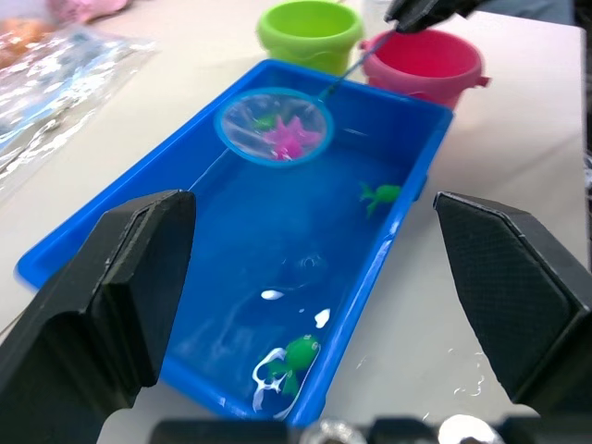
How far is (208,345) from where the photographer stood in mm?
243

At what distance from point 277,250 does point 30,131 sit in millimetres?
332

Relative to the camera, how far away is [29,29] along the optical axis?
1.639ft

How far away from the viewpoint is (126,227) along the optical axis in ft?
0.220

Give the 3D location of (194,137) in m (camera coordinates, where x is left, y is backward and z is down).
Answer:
(0.085, -0.309, -0.070)

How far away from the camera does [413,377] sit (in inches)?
9.01

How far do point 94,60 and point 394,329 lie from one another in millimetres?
547

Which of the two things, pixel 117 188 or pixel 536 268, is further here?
pixel 117 188

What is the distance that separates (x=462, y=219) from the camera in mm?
86

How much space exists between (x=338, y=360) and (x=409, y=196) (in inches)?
4.94

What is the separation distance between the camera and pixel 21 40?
493 millimetres

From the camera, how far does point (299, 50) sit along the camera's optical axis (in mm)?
392

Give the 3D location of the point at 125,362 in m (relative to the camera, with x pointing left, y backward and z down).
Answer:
(0.030, -0.063, 0.025)

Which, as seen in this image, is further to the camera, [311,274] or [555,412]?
[311,274]

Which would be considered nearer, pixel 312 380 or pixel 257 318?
pixel 312 380

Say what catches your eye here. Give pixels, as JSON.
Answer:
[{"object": "pink bucket", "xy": [424, 66]}]

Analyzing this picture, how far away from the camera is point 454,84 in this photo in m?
0.333

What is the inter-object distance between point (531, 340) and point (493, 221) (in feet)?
0.077
